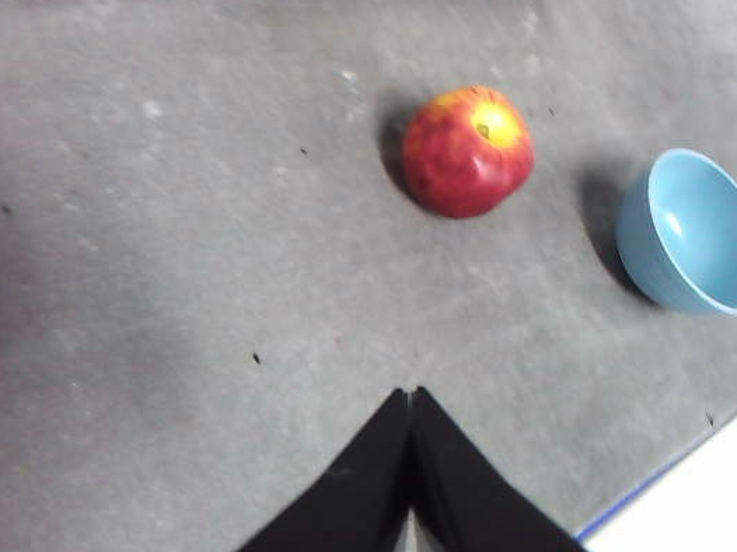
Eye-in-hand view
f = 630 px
### What left-right shift would put the TCP in line with the bowl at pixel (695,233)? [meters] Round it.
0.22 metres right.

### Along the line the hand is pointing, how far ahead of the fingertips does the bowl lie? [meters] Round it.
Close to 0.36 metres.

### To center the gripper on the apple, go left or right?
Right.

### How deep is the apple relative to the fingertips, in the gripper's pointing direction? [meters] Round it.
Approximately 0.25 metres.

